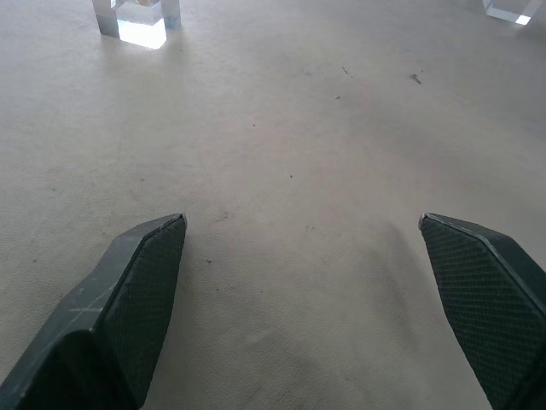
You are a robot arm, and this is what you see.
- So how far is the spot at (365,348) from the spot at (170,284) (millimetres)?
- 56 millimetres
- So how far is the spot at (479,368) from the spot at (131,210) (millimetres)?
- 101 millimetres
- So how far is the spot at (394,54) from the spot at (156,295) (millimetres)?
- 188 millimetres
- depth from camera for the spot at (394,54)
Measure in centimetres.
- 19.6 centimetres
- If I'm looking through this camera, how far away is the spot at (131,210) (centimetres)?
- 10.6 centimetres
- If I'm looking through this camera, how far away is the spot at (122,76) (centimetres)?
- 14.5 centimetres
